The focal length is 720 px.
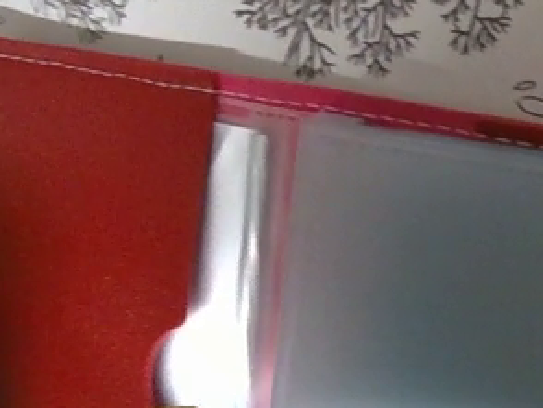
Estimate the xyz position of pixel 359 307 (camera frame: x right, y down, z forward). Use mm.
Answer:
(14, 16, 112)

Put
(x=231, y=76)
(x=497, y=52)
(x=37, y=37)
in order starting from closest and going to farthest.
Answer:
(x=497, y=52) → (x=231, y=76) → (x=37, y=37)

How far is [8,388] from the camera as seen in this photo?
158 mm

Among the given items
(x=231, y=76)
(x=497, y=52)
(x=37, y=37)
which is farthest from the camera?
(x=37, y=37)

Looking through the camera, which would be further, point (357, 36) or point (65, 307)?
point (65, 307)

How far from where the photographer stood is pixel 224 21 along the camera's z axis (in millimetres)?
118

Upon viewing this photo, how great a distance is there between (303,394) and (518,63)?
0.06 m

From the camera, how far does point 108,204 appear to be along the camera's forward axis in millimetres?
133

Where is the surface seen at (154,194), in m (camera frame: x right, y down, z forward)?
(-0.019, -0.002, 0.127)

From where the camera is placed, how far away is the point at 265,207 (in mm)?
116

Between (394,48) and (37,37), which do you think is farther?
(37,37)

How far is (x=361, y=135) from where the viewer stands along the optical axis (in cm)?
10.5

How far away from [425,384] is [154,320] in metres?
0.05

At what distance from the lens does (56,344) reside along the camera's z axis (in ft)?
0.48

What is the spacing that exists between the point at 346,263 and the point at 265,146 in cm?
2.2

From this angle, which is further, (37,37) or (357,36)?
(37,37)

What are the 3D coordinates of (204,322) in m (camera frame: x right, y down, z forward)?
(-0.011, 0.020, 0.127)

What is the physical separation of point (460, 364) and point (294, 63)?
0.05 m

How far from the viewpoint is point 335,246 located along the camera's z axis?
0.366 feet

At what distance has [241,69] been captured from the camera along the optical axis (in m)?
0.12

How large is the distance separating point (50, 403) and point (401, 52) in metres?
0.10

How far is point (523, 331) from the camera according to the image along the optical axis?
0.323ft
